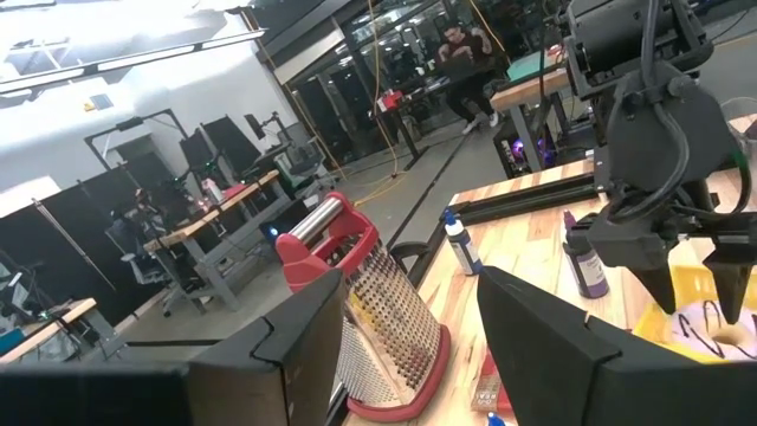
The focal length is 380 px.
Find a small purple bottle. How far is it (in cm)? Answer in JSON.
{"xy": [587, 288], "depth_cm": 47.7}
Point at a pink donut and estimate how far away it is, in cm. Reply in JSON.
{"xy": [724, 341], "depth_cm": 32.0}
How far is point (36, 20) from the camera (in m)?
3.957
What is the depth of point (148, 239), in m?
3.729
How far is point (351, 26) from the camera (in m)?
4.857
